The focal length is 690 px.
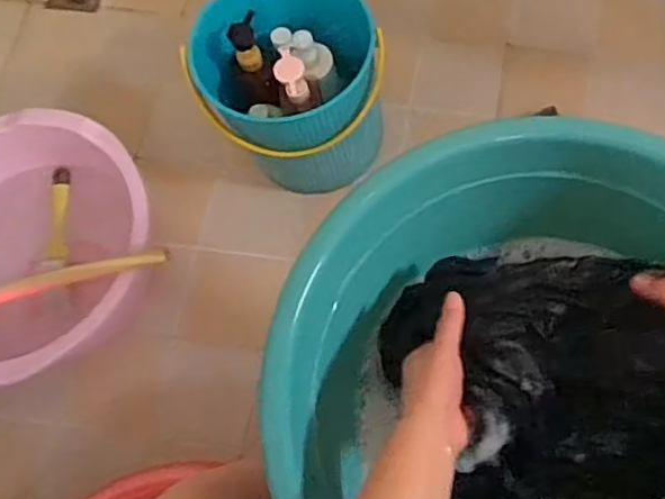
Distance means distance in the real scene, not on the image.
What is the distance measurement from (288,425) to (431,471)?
11.3 cm

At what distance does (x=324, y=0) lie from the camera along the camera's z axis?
0.976m

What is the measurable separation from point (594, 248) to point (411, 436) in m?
0.317

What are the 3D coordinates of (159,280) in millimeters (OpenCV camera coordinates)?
(-261, 49, 1116)

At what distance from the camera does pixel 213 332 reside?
1184 millimetres

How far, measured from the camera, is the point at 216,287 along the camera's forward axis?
1172 mm

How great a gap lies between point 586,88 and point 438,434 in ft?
2.937

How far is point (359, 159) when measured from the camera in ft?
3.613

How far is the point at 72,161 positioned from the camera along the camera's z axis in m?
1.107

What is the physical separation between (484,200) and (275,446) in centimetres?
31.9

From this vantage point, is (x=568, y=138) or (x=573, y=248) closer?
(x=568, y=138)

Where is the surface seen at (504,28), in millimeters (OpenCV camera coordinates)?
(325, -412, 1246)

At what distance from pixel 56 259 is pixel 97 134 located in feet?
0.699

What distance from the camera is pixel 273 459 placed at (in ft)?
1.612

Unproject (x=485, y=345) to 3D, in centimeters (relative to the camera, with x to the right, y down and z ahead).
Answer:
(12.2, 7.6, 52.8)

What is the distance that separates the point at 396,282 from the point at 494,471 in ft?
0.640

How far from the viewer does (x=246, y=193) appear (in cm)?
127.3

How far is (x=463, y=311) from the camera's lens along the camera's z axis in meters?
0.535

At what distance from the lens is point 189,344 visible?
1.162 metres
